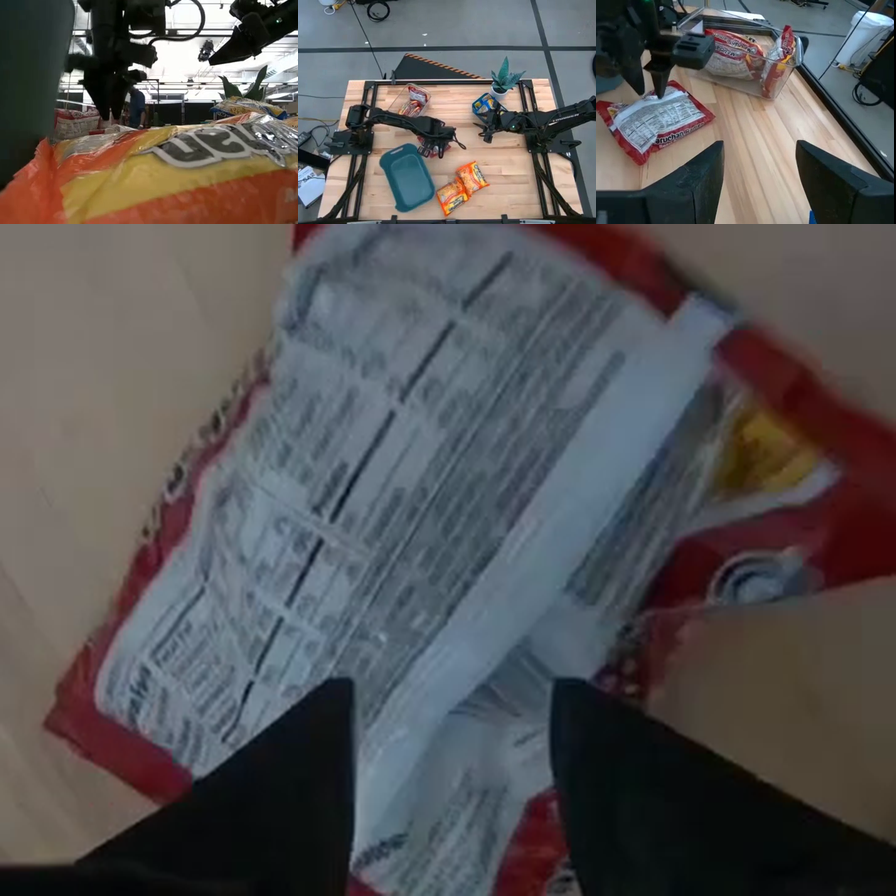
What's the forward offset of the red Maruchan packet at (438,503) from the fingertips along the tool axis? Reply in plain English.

The gripper's remaining advance to be level with the red Maruchan packet at (438,503) is 2.0 centimetres.

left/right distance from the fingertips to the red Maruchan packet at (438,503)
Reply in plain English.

The left/right displacement of the red Maruchan packet at (438,503) relative to the tool tip is 0.3 centimetres left.

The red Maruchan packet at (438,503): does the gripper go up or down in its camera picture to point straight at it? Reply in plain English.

In the wrist camera frame, the gripper points at the red Maruchan packet at (438,503) by going up.

